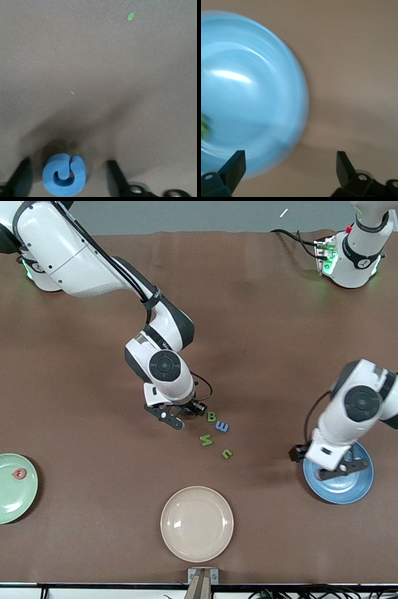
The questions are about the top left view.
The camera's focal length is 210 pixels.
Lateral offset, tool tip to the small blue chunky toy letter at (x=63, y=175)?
0.3 centimeters to the left
